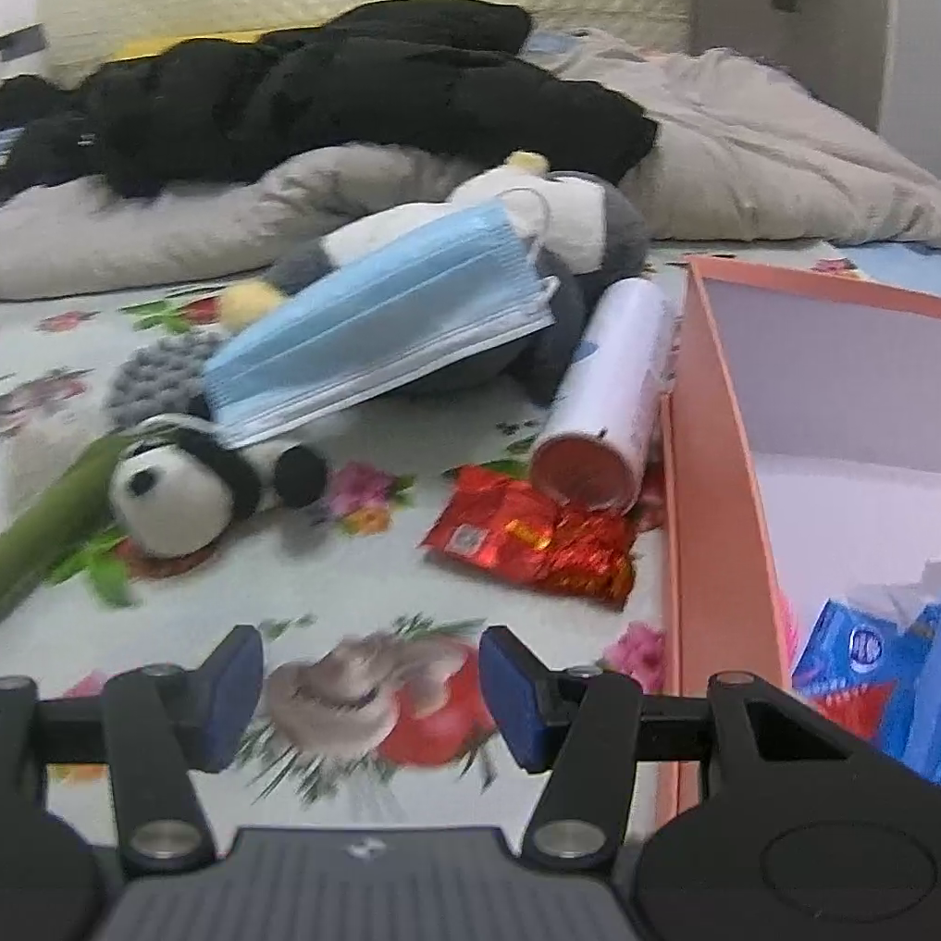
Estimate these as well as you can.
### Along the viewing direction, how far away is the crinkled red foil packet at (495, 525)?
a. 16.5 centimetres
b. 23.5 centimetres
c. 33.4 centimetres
c

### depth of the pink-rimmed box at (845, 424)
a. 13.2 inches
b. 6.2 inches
a

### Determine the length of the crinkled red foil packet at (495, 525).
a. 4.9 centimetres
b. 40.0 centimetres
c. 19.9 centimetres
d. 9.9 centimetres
d

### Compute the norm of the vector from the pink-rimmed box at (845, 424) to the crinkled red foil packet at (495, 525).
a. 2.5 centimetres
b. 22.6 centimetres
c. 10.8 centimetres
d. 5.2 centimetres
b

